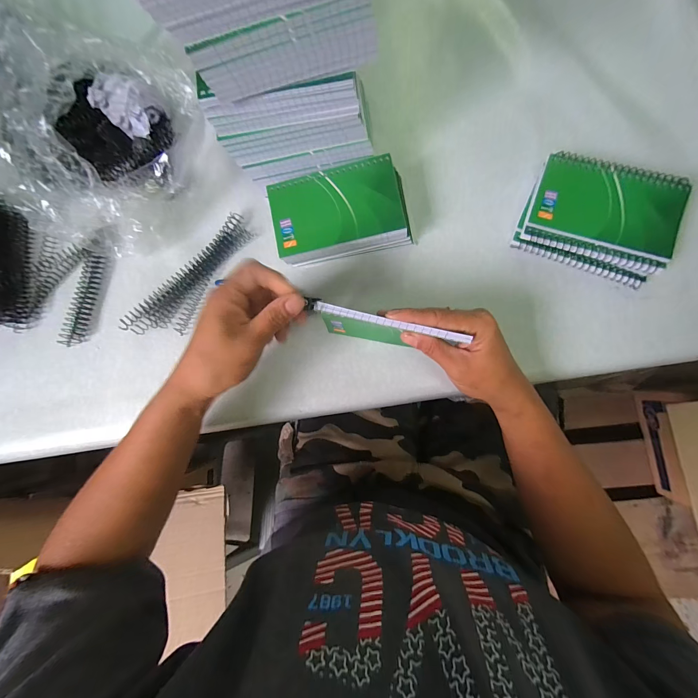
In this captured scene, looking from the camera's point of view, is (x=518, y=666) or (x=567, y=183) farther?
(x=567, y=183)

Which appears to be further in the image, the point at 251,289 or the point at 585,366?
the point at 585,366

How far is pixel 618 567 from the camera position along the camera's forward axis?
249 millimetres

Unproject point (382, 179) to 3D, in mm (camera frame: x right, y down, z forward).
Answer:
(33, -169, 310)

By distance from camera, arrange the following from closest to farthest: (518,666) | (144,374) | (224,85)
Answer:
1. (518,666)
2. (224,85)
3. (144,374)

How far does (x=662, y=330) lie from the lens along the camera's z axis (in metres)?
0.305

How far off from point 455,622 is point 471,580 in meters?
0.046

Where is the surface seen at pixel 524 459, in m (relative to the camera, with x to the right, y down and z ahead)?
(0.156, 0.098, 0.279)

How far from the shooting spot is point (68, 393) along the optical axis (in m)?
0.360

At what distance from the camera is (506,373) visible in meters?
0.262

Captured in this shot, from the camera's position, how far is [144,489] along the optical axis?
253mm

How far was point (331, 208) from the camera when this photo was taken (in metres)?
0.315

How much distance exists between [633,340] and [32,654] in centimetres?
51.1

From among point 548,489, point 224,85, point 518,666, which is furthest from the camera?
point 548,489

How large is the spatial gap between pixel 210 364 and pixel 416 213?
0.878 ft

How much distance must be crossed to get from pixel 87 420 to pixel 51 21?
1.455 feet

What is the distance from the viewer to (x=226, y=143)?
293mm

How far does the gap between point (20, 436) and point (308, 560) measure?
365mm

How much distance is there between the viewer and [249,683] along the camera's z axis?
0.168 metres

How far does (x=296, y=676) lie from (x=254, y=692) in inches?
0.90

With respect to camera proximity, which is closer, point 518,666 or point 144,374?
point 518,666

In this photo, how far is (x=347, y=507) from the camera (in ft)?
1.087

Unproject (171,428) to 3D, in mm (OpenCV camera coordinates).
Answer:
(-141, 63, 248)
